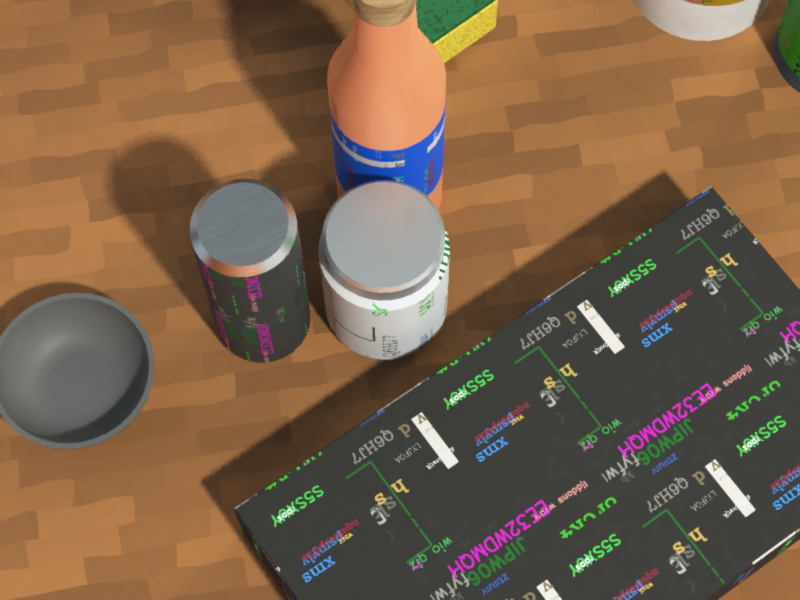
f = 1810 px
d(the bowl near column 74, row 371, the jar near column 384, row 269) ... 7.8 inches
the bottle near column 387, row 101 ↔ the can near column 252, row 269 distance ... 4.2 inches
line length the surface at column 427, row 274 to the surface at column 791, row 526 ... 8.8 inches
